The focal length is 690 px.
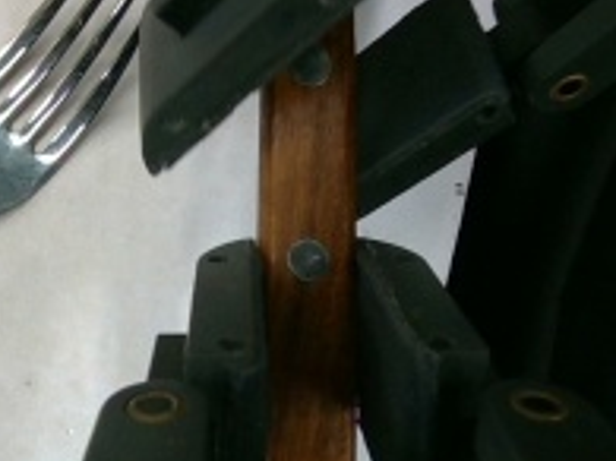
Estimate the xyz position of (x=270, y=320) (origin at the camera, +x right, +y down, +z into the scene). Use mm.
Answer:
(-5, 12, 87)

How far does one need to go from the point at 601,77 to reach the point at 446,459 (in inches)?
2.39

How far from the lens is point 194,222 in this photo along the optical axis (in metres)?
0.15

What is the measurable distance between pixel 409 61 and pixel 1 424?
0.359 feet

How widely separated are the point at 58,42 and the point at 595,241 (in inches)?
5.58

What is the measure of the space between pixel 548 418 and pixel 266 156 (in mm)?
45

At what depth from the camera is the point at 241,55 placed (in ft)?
0.27

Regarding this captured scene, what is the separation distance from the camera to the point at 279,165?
88 millimetres

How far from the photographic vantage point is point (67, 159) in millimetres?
143

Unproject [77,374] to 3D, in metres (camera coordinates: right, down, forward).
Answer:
(-0.050, 0.031, 0.144)

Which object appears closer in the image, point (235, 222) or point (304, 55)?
point (304, 55)

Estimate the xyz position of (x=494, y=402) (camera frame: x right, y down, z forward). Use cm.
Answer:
(1.7, 1.6, 6.6)

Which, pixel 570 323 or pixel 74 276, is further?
pixel 570 323

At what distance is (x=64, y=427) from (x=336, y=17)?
10.9 cm

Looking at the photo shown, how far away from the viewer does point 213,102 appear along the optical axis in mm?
90

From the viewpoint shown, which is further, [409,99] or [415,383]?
[409,99]

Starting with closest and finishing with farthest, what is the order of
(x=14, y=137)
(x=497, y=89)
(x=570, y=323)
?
(x=497, y=89), (x=14, y=137), (x=570, y=323)

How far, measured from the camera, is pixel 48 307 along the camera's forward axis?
0.466 ft

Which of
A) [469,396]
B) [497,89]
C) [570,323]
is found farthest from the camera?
[570,323]

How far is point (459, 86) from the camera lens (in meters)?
0.10

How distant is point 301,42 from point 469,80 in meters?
0.03

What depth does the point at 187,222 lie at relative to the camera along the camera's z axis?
5.90 inches

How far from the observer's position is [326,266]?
88 mm
